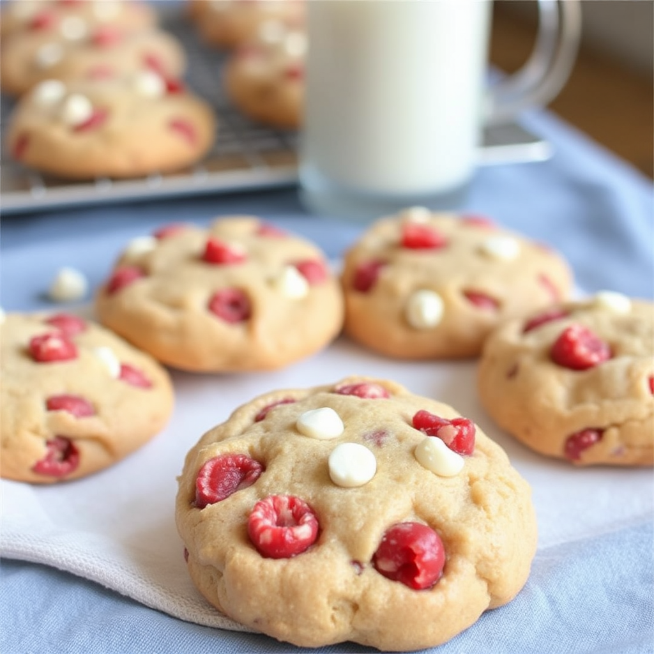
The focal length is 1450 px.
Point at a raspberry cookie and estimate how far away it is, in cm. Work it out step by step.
Position in the image: (223, 297)
Edge pixels: (98, 293), (342, 301)
Apparent size = sqrt((342 - 98)**2 + (301 - 293)**2) = 244 px
Actual size ~ 6.9 cm
Depth = focal length * actual size / apparent size = 1450 * 6.9 / 244 = 41.0 cm
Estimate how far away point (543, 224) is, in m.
0.526
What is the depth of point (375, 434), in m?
0.331
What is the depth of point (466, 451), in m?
0.332
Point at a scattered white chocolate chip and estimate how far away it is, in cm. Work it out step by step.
Position in the image: (438, 457)
Edge pixels: (418, 444), (460, 471)
Apparent size = sqrt((460 - 418)**2 + (471 - 444)**2) = 50 px
Actual size ~ 1.1 cm
Depth = focal length * actual size / apparent size = 1450 * 1.1 / 50 = 31.9 cm
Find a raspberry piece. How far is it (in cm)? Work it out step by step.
Position in the image: (281, 526)
Edge pixels: (247, 529), (317, 524)
Apparent size = sqrt((317 - 247)**2 + (529 - 524)**2) = 70 px
Actual size ~ 1.5 cm
Depth = focal length * actual size / apparent size = 1450 * 1.5 / 70 = 31.1 cm
